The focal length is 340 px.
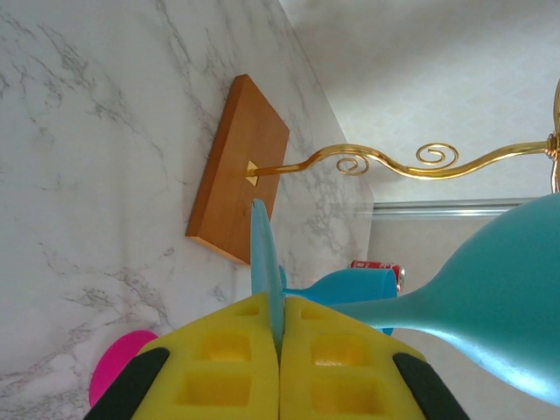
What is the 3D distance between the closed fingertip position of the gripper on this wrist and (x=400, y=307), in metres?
0.037

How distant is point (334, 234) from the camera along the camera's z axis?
0.713 metres

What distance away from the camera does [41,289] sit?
234mm

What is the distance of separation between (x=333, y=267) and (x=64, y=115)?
568 mm

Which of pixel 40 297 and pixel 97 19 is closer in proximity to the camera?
pixel 40 297

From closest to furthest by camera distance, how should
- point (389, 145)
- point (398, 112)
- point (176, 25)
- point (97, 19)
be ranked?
point (97, 19) → point (176, 25) → point (398, 112) → point (389, 145)

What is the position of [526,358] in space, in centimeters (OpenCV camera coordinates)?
(6.6, 4.0, 9.0)

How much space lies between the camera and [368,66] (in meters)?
0.596

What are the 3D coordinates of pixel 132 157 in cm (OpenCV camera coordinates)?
(-12.8, -4.4, 29.9)

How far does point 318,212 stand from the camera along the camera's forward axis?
647 millimetres

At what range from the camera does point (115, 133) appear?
0.936 feet

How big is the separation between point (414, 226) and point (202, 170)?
0.755 metres

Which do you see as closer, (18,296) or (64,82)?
(18,296)

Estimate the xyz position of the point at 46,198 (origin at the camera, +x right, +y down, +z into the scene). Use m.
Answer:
(-0.163, -0.007, 0.238)

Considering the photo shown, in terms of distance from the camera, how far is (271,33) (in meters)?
0.508

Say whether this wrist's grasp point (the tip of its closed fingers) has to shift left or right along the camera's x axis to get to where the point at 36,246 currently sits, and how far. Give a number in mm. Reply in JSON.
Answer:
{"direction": "left", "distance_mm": 167}

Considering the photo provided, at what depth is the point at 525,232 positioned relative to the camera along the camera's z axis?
95 mm

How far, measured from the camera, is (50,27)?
0.242 meters

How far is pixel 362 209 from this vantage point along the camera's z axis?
0.892 meters

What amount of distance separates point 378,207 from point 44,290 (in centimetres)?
90.4

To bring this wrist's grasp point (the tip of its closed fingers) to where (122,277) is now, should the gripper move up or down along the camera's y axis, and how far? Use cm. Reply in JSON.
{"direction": "down", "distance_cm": 2.9}

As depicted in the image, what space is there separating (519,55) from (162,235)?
0.572 m

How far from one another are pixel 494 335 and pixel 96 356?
0.279 m

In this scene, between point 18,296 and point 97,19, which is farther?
point 97,19

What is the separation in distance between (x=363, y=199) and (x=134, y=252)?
70.0 cm

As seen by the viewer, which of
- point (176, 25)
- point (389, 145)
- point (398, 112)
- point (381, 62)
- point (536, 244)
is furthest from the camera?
point (389, 145)

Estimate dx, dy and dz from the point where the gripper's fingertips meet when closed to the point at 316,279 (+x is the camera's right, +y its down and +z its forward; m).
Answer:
(0.068, 0.101, 0.535)
